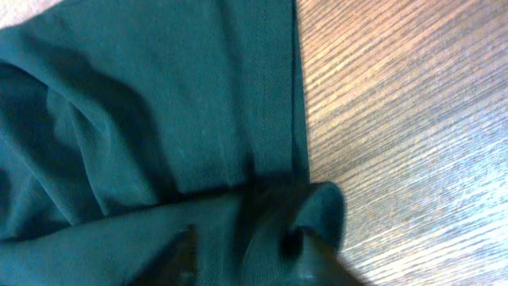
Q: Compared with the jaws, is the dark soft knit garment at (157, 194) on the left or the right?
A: left
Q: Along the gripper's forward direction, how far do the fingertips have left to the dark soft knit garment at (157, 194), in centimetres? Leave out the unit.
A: 5.9
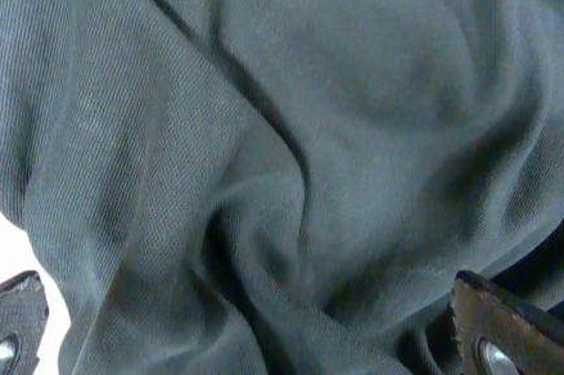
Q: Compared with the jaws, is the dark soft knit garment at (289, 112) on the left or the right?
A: right
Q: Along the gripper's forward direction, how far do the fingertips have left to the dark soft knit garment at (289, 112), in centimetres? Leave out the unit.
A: 8.1
